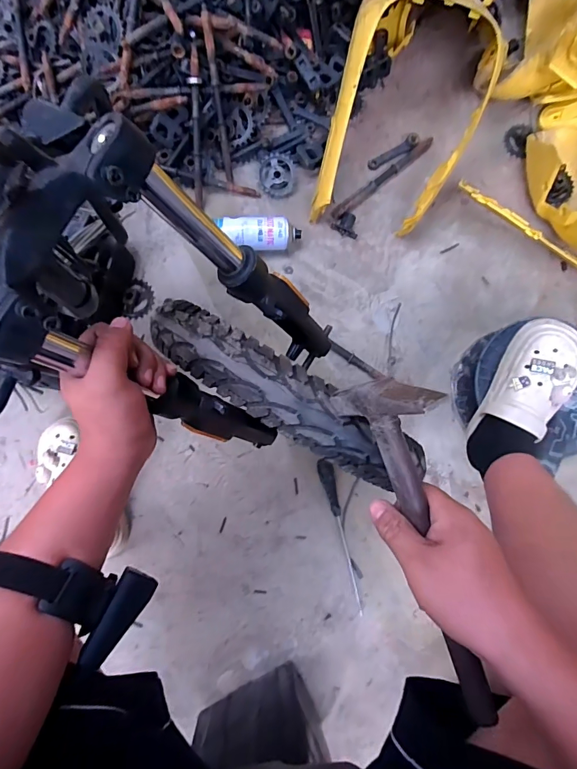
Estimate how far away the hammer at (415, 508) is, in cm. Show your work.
Edges: (344, 389), (494, 726)
True span across the view: about 27.8 cm
Span in pixels = sqrt((494 - 344)^2 + (726 - 389)^2) = 369 px
Focal length: about 410 px
Depth = focal length * true span / span in pixels = 410 * 27.8 / 369 = 30.9 cm
